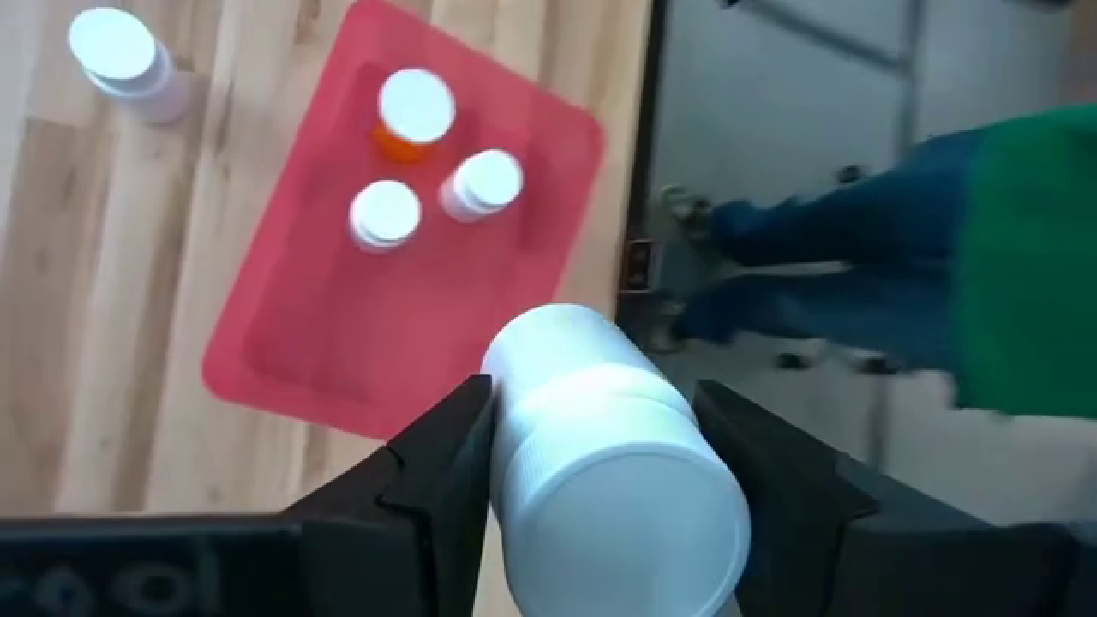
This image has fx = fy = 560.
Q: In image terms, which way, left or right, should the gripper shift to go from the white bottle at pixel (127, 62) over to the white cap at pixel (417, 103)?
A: right
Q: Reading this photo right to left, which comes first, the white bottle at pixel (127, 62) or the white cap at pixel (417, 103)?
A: the white cap
